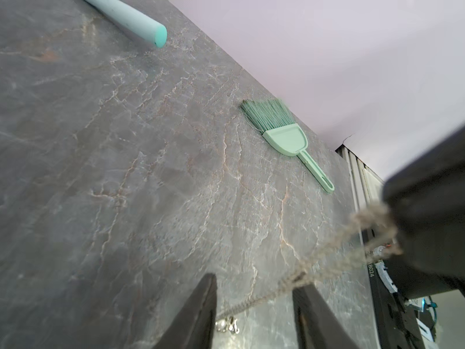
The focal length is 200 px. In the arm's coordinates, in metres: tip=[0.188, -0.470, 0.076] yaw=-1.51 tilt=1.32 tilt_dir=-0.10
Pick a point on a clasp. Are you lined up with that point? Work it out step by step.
Clasp: pixel (226, 325)
Where the gripper would land if it went straight down: (251, 282)
Gap right in the image: about 0.017 m (measured in the arm's xy plane; from this camera angle, the point appears left of the landing spot)
Gap up in the image: about -0.005 m
Image right, in the arm's axes = (cos(yaw), sin(yaw)) = (cos(-1.51), sin(-1.51)) = (0.061, -0.998)
Image up, in the arm's axes = (-sin(yaw), cos(yaw)) = (0.998, 0.061)
Move = gap right * image right + gap up * image up = 0.017 * (0.061, -0.998) + (-0.005) * (0.998, 0.061) = (-0.004, -0.017) m
New position = tip + move = (0.188, -0.470) + (-0.004, -0.017) = (0.184, -0.487) m
Distance to move = sqrt((-0.004)^2 + (-0.017)^2) = 0.017 m
Lined up (within 0.02 m)? 0.017 < 0.02, so yes
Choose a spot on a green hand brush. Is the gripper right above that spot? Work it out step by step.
Green hand brush: pixel (283, 136)
Where the gripper would land if it went straight down: (251, 282)
Gap right in the image: about 0.093 m
Gap up in the image: about 0.245 m
Image right, in the arm's axes = (cos(yaw), sin(yaw)) = (cos(-1.51), sin(-1.51)) = (0.061, -0.998)
Image up, in the arm's axes = (-sin(yaw), cos(yaw)) = (0.998, 0.061)
Move = gap right * image right + gap up * image up = 0.093 * (0.061, -0.998) + 0.245 * (0.998, 0.061) = (0.250, -0.078) m
New position = tip + move = (0.188, -0.470) + (0.250, -0.078) = (0.438, -0.548) m
Distance to move = sqrt(0.250^2 + (-0.078)^2) = 0.262 m
Lined up (within 0.02 m)? 0.262 >= 0.02, so no
